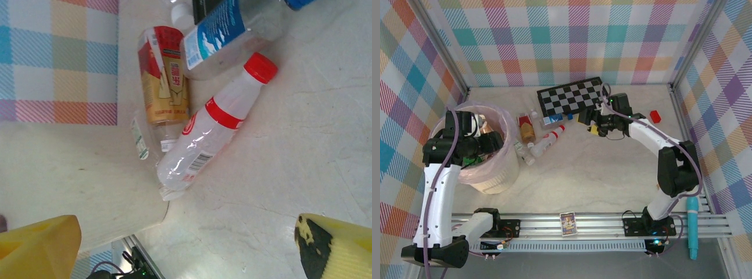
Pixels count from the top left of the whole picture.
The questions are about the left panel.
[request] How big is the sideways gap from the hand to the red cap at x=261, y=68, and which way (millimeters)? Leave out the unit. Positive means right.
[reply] +72
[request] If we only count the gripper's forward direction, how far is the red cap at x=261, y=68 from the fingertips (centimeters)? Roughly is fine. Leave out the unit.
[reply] 16
